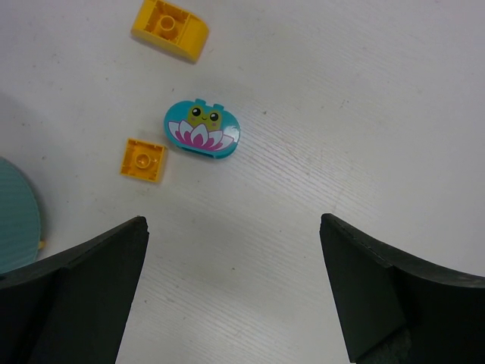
<question>Suppose the image were accidentally flipped left-to-right. On which side of centre would the small yellow square plate @ (143, 161) then be, left or right?</question>
<answer>right</answer>
<question>Which side of the yellow curved brick @ (170, 29) is its near side to the gripper, right or left, as the camera sees it?</question>
<answer>right</answer>
<question>Which word, left or right, makes 'the yellow curved brick @ (170, 29) is not to the ___ of the gripper' false from the camera's view?</question>
<answer>left</answer>
<question>In the picture, is moving to the small yellow square plate @ (143, 161) from the centre a move away from or towards the left edge?</question>
<answer>towards</answer>
